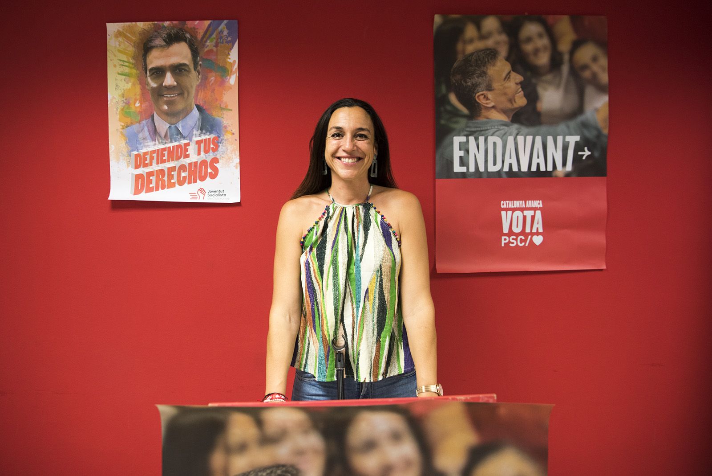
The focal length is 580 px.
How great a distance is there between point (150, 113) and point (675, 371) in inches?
92.1

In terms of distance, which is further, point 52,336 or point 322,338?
point 52,336

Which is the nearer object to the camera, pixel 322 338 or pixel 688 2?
pixel 322 338

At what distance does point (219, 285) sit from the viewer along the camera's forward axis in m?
2.28

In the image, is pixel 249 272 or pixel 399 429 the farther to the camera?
pixel 249 272

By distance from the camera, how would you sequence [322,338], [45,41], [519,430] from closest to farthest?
[519,430] < [322,338] < [45,41]

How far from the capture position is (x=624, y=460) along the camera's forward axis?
93.0 inches

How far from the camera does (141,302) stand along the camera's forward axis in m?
2.28

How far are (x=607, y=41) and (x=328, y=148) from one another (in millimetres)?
1291

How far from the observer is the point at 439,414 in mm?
1018

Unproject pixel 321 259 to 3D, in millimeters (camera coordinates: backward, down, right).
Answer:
(-1726, 63, -103)

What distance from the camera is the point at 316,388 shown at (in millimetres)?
1752

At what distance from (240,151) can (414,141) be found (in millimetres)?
678

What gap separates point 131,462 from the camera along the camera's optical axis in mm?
2301

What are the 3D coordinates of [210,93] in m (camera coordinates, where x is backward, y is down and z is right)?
(-2.22, -0.55, -0.56)

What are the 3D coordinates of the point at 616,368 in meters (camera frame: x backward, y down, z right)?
(-2.35, 0.53, 1.06)

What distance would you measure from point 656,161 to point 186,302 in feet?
6.43

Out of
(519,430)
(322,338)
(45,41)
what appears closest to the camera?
(519,430)

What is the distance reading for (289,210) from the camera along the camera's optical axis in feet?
5.90

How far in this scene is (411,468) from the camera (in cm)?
103

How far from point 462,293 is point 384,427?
133 centimetres

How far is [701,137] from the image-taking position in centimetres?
233

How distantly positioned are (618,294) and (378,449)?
1.67 meters
